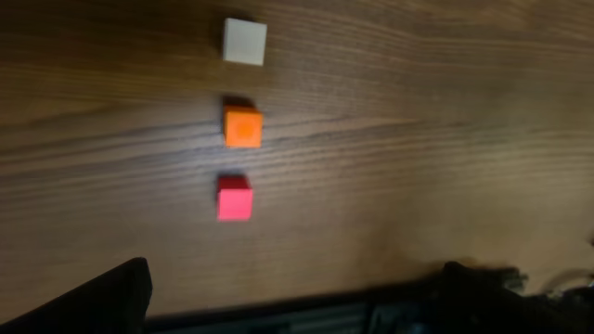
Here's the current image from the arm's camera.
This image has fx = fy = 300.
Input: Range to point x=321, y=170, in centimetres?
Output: about 28.0 centimetres
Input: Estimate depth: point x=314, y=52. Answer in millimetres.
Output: about 239 millimetres
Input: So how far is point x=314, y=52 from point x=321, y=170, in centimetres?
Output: about 10.3 centimetres
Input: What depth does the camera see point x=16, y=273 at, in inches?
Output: about 9.2 inches
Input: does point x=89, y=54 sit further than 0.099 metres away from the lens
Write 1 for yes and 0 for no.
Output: 1
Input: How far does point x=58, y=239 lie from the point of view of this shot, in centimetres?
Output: about 23.4 centimetres
